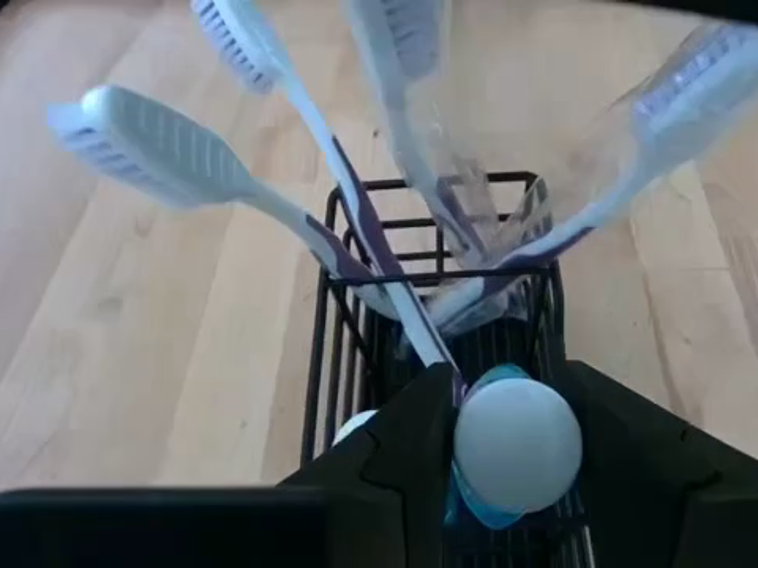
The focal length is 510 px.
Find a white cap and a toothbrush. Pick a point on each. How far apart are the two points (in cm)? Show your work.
White cap: at (517, 426), depth ~ 8.6 cm
Toothbrush: at (130, 136), depth ~ 7.8 cm
Gap in the image plane ~ 7.7 cm
Depth gap = 8.6 - 7.8 = 0.8 cm
Distance = sqrt(gap in the image plane**2 + depth gap**2) = sqrt(7.7**2 + 0.8**2) = 7.7 cm
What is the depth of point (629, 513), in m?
0.07
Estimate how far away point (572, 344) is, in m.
0.25
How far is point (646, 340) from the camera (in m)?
0.25
